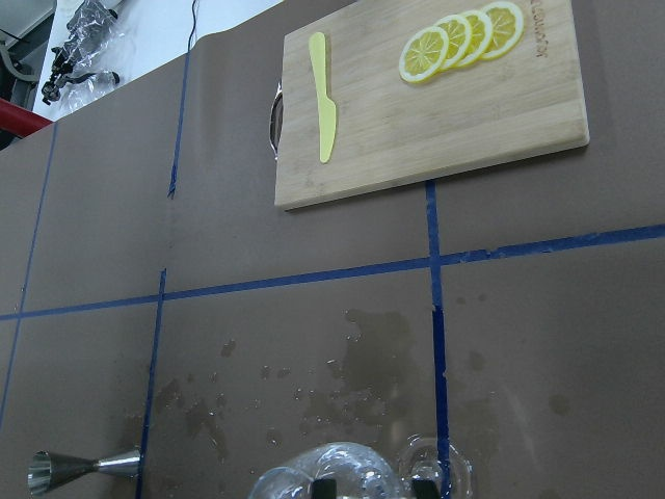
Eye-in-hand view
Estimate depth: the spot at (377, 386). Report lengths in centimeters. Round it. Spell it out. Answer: Forty-five centimetres.
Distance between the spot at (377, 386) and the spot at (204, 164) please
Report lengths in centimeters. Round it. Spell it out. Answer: Forty-one centimetres.
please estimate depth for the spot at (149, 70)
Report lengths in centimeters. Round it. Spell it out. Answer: One hundred four centimetres.
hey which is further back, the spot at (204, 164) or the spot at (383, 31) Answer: The spot at (204, 164).
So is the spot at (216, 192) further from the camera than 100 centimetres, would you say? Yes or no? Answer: No.
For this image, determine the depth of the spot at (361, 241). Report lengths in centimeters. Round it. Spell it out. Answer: Fifty centimetres.
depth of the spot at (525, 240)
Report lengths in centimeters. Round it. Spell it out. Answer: Forty-one centimetres.
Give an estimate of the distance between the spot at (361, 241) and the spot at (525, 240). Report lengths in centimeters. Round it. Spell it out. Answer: Sixteen centimetres.
